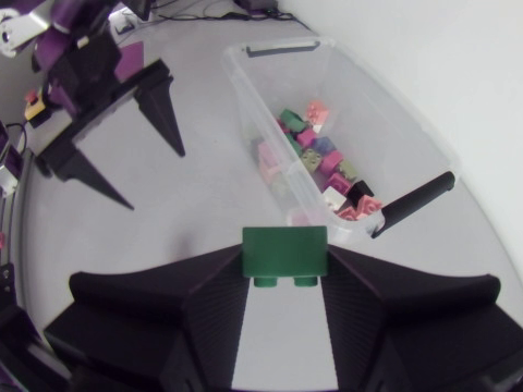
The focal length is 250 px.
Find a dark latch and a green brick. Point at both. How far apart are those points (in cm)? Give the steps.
Dark latch: at (413, 204), depth ≈ 18.3 cm
Green brick: at (284, 253), depth ≈ 9.7 cm
Difference across the image ≈ 10.3 cm
Depth difference = 18.3 - 9.7 = 8.6 cm
Distance = √(difference across the image² + depth difference²) = √(10.3² + 8.6²) = 13.4 cm
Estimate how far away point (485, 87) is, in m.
0.343
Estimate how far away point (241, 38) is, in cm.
66.2
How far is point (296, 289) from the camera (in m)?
0.306
